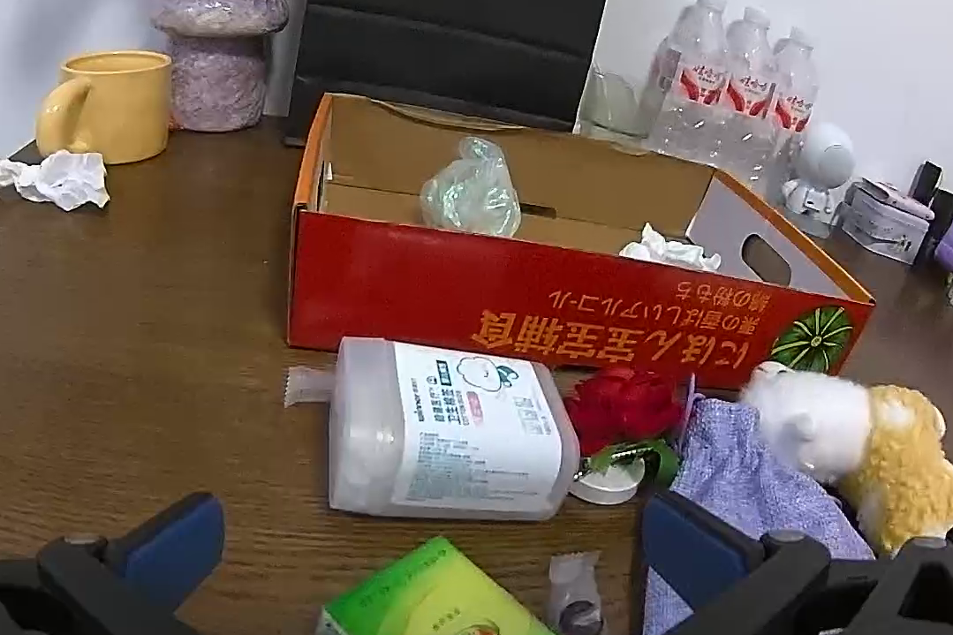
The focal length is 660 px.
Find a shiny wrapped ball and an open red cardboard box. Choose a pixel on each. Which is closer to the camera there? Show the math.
Shiny wrapped ball: pixel (470, 191), depth ≈ 40.5 cm
Open red cardboard box: pixel (527, 292), depth ≈ 30.1 cm
Compare the depths: 30.1 < 40.5
Closer to the camera: open red cardboard box
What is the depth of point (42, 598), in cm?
7.8
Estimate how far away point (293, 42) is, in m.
0.610
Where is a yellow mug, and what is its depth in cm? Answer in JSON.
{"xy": [108, 107], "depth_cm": 44.0}
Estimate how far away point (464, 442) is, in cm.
21.7
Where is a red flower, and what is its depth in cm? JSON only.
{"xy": [624, 407], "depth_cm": 24.4}
